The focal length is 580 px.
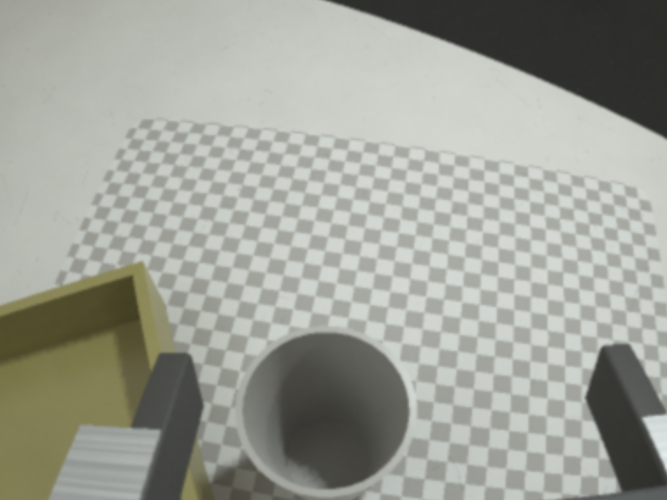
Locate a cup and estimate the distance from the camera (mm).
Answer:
(325, 413), 312 mm

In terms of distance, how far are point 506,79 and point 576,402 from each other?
0.296m

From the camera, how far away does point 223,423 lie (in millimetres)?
322

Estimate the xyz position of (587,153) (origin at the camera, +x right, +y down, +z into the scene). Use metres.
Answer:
(0.207, -0.081, 0.442)

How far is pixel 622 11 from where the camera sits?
1.828 metres

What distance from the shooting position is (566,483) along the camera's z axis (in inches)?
11.76

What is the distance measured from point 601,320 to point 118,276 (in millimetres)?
305

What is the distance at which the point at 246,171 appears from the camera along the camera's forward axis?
42.8 centimetres

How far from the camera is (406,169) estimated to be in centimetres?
42.8

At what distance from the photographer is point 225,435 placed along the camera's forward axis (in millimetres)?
318

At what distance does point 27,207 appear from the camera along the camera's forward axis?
41.3cm

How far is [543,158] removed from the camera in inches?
17.23

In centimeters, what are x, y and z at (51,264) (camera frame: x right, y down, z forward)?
(-20.2, 0.9, 38.4)
